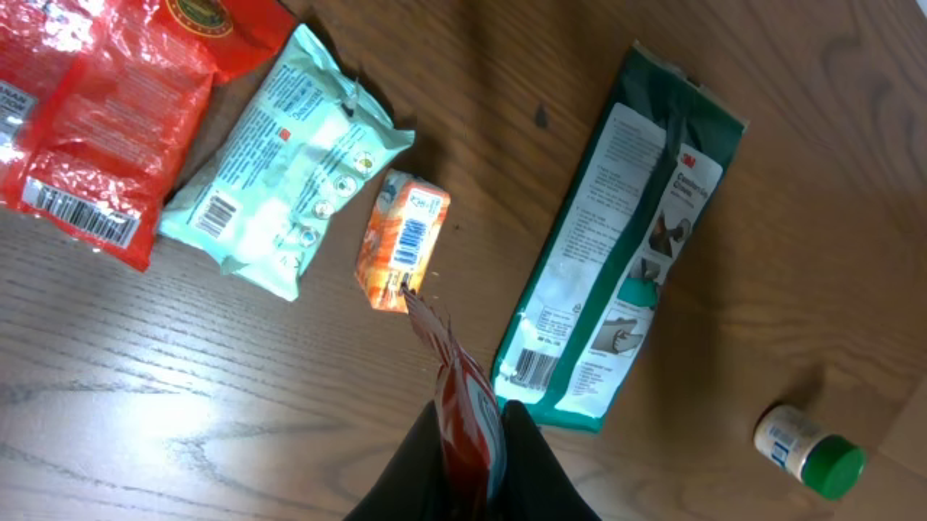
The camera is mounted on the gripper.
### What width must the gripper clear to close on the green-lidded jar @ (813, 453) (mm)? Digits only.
62

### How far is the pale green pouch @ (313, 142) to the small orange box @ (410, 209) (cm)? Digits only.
6.2

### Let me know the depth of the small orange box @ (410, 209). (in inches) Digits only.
10.0

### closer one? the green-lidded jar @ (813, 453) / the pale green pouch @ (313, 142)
pale green pouch

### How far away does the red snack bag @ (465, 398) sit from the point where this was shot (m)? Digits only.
0.082

